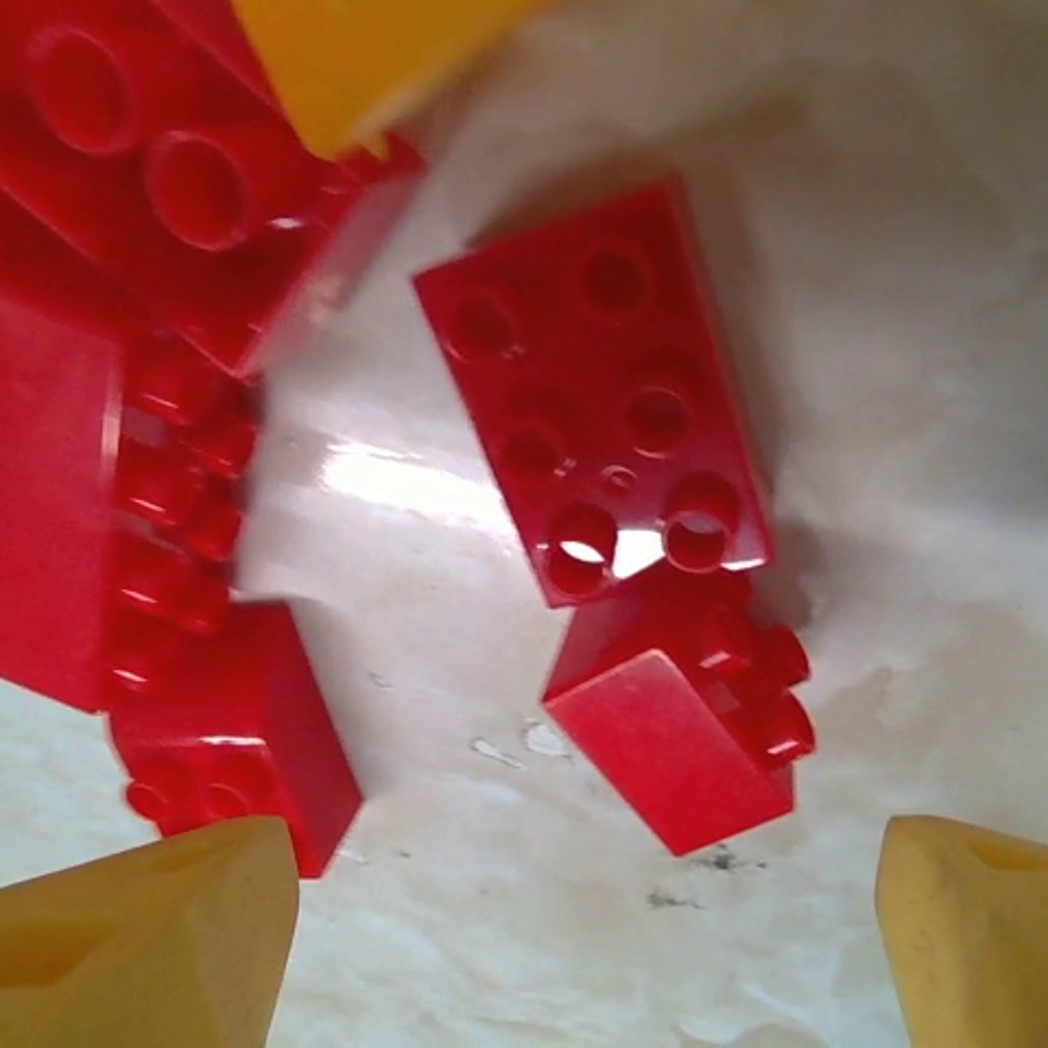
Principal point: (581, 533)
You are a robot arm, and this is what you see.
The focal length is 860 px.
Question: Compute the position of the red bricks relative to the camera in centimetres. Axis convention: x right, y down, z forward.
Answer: -5.3, -2.5, 10.3

